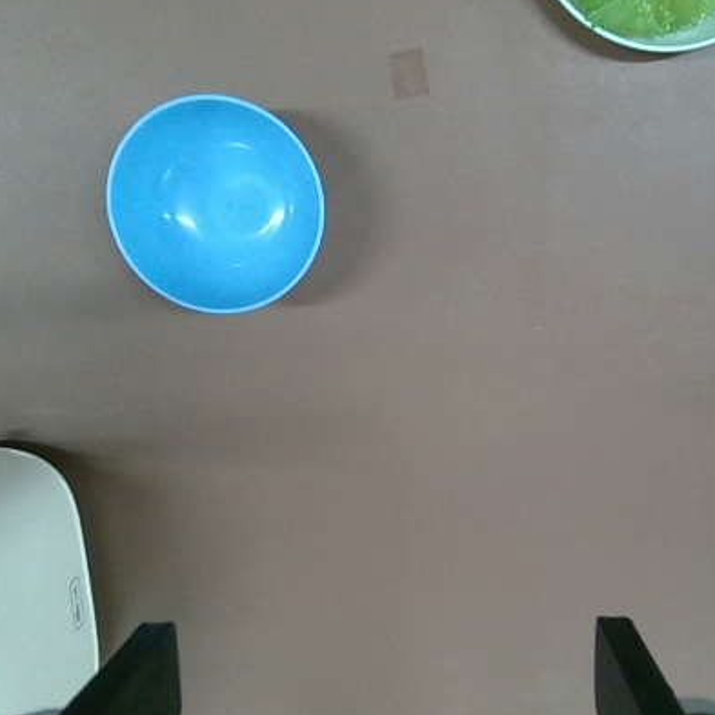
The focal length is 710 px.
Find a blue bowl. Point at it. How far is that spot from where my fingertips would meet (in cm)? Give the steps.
Where the fingertips would meet: pixel (390, 632), depth ≈ 16.4 cm
Blue bowl: pixel (213, 186), depth ≈ 47.3 cm
Forward = object depth − fingertip depth = 47.3 − 16.4 = 30.9 cm
Right of the fingertips ≈ -13.8 cm
Down from the fingertips ≈ -18.3 cm
Total distance = √(forward² + right² + down²) = √(30.9² + (-13.8)² + (-18.3)²) = 38.5 cm
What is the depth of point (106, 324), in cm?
50.9
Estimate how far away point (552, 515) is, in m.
0.57
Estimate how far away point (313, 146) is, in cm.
48.4
